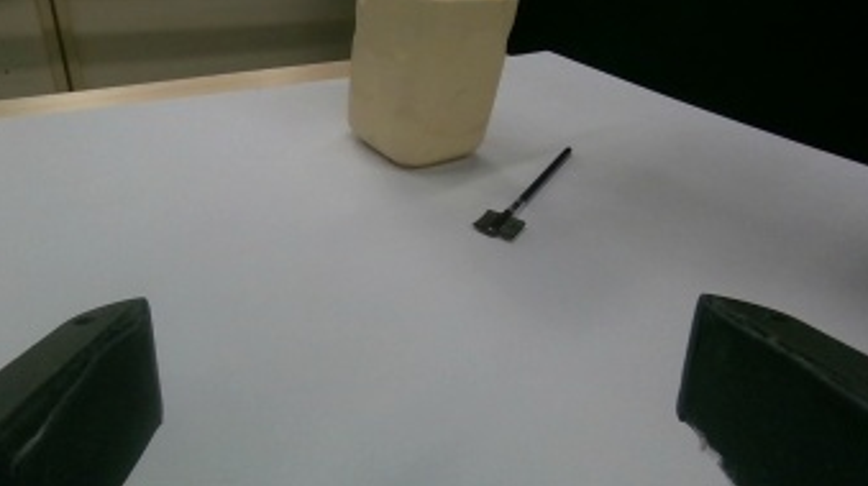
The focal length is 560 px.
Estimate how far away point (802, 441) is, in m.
0.070
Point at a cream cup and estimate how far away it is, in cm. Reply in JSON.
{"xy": [431, 67], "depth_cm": 33.4}
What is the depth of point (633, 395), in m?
0.235
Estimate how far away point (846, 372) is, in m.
0.067
